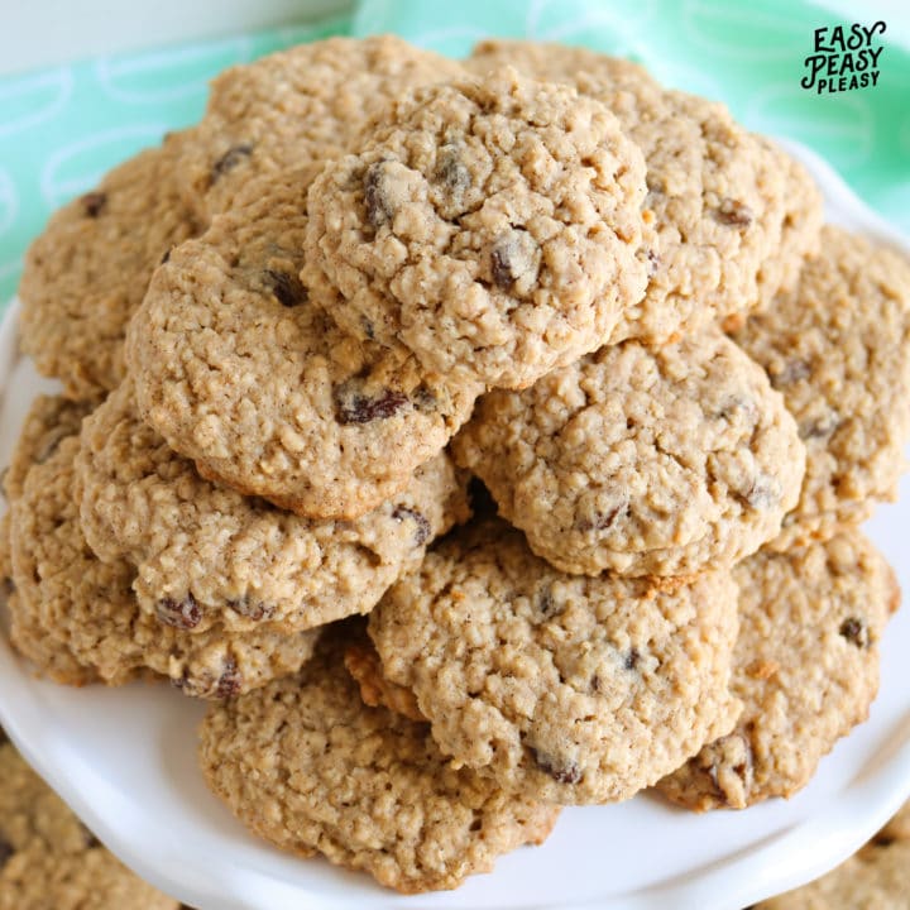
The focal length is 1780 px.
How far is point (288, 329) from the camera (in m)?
0.298
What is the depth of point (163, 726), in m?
0.337
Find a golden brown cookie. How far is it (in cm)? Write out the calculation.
Position in the image: (559, 665)
Edge pixels: (369, 622), (738, 705)
Span in pixels = sqrt((738 - 369)**2 + (705 - 622)**2) = 378 px
True span ~ 6.6 cm
Distance from the camera = focal length * true span / span in pixels = 1780 * 6.6 / 378 = 31.1 cm
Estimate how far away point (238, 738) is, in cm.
32.5
